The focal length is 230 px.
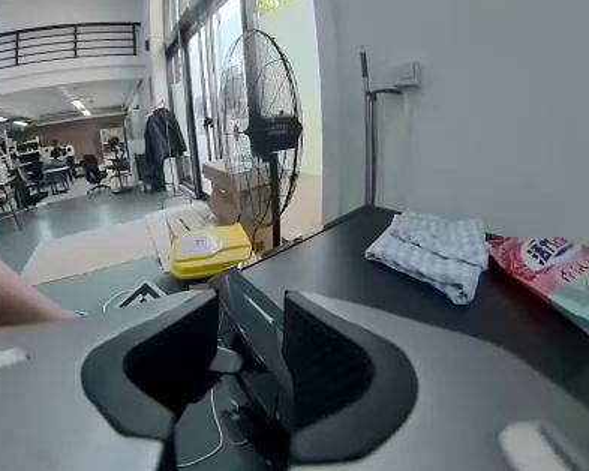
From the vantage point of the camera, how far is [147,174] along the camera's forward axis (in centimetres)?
325.7

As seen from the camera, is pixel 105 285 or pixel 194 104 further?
pixel 194 104

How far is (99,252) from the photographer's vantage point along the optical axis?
1758 millimetres

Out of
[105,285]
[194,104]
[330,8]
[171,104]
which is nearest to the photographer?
[330,8]

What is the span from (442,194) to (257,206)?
3.109 ft

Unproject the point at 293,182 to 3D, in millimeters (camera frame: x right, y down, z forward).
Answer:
(-5, -352, 1491)

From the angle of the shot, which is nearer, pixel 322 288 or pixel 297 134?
pixel 322 288

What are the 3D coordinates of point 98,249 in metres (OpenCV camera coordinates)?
(-1.926, 0.252, 1.789)

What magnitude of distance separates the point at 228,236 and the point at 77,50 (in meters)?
4.546

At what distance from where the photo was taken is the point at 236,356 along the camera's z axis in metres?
0.243

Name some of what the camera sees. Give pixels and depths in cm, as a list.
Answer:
- detergent drawer [248, 338]: 24.8 cm

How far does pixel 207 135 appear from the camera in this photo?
7.179ft

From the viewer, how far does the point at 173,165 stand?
320.1 centimetres

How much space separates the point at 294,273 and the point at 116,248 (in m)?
2.282

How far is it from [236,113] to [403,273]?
1.953m

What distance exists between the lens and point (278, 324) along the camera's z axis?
0.267m

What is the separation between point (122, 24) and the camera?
7.027 ft

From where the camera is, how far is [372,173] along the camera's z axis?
30.85 inches
